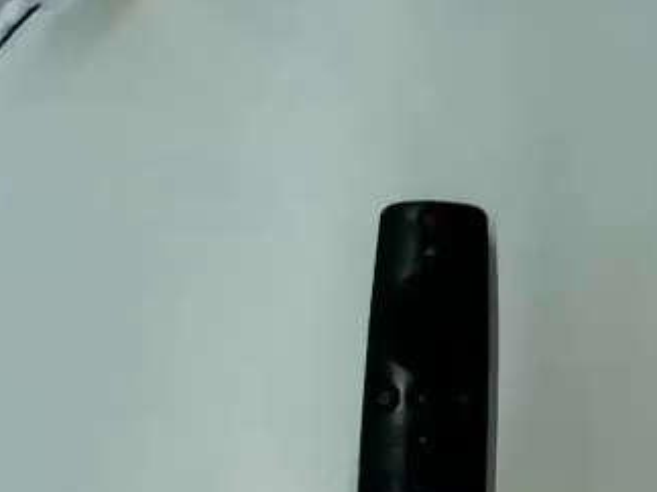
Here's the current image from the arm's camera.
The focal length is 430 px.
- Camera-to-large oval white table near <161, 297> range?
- 17.2 cm.
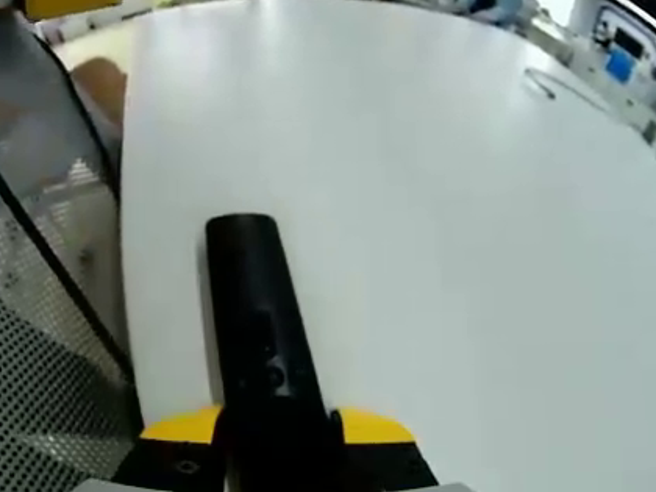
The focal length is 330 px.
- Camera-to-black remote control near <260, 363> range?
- 10.9 cm.
